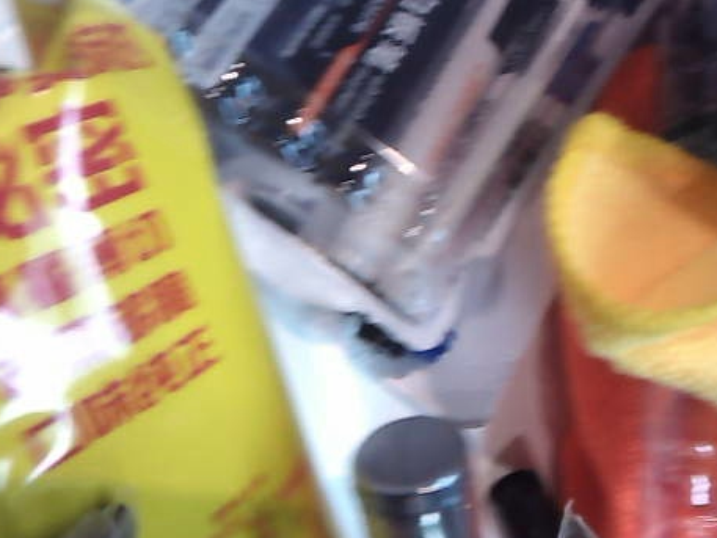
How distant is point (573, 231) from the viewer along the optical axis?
0.384ft

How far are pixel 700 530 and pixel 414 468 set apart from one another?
10.5 cm

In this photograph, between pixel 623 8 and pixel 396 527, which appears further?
pixel 623 8

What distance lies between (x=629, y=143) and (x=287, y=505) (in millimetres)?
88

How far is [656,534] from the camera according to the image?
174 millimetres

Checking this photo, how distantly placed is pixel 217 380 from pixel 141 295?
19mm

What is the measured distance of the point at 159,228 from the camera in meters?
0.115

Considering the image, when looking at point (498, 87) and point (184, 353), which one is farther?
point (498, 87)

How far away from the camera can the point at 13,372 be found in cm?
10.2

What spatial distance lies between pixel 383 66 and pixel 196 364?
0.082m

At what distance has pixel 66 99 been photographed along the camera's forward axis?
10.7cm

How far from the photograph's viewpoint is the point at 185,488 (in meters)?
0.117

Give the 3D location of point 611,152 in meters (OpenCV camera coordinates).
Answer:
(0.043, -0.020, 0.118)

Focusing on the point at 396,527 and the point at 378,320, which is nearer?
the point at 396,527

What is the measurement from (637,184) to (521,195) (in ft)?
0.223

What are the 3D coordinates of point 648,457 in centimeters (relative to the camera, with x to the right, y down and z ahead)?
(7.2, 4.6, 17.3)

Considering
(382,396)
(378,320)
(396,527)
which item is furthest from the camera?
(382,396)

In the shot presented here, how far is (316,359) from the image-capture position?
0.181 meters

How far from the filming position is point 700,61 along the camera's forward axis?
0.554ft

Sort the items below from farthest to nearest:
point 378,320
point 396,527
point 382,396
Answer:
point 382,396
point 378,320
point 396,527

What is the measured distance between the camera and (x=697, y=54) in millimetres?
172

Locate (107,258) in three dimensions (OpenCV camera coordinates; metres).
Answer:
(-0.037, -0.002, 0.109)

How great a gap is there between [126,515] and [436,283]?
0.296 ft
